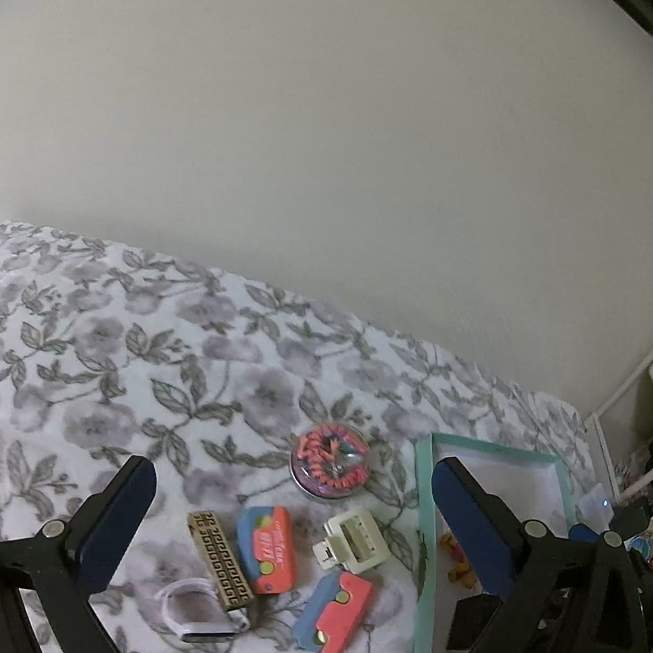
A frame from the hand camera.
**Between the round tin at (x=329, y=466) and the floral bedspread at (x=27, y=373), how far is it, in cm?**
33.2 cm

**how wide the round tin is, in cm?**
6.9 cm

**How much distance separates the camera from the gold patterned bar, in cm?**
19.7 cm

